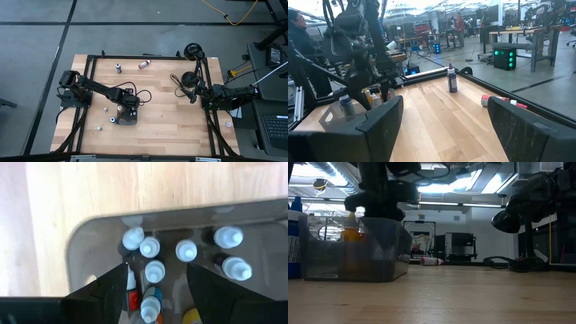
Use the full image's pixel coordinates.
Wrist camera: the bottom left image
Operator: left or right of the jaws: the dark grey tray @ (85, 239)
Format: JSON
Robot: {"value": "left"}
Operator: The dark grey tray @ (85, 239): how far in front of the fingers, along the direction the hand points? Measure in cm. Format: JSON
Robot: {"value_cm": 7.2}
